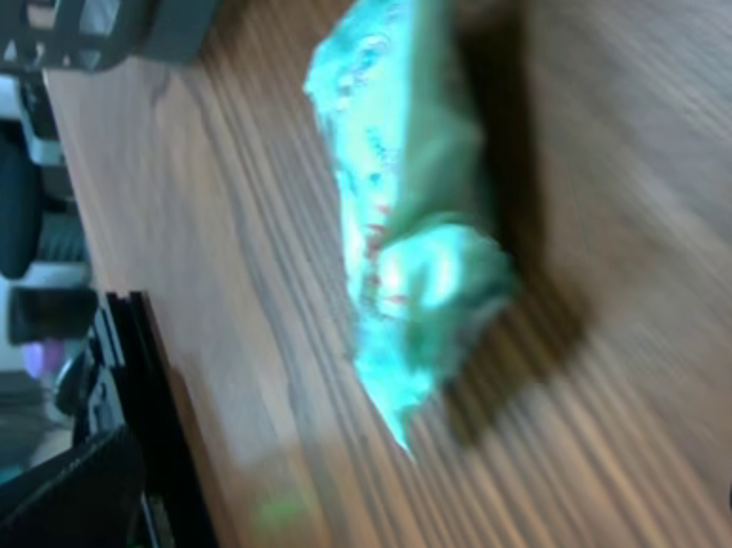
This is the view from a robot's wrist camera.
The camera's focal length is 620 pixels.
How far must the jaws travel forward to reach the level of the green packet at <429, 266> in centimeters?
5.2 cm.
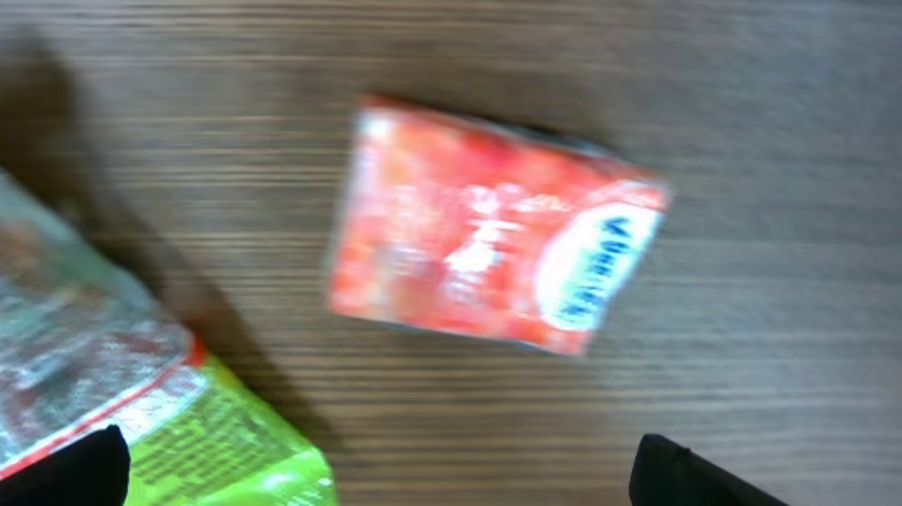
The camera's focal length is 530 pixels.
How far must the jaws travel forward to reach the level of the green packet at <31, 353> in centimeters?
4.5 cm.
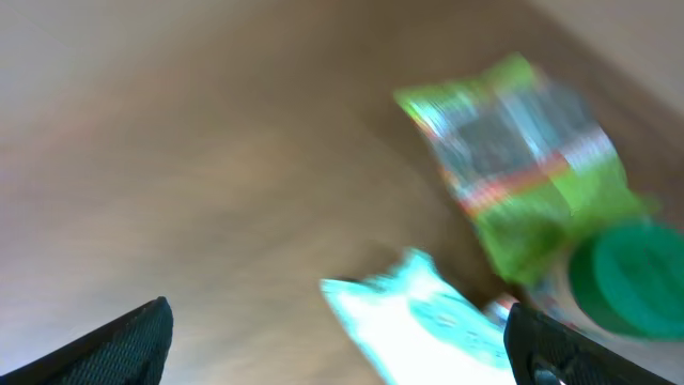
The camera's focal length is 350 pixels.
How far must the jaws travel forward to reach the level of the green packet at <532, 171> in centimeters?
19.3 cm.
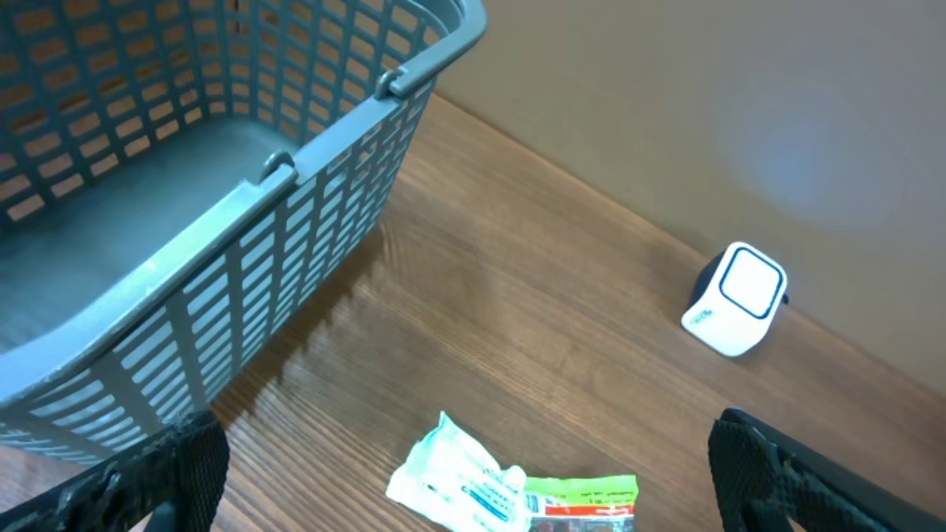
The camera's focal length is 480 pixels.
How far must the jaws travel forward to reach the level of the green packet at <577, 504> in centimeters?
21.8 cm.
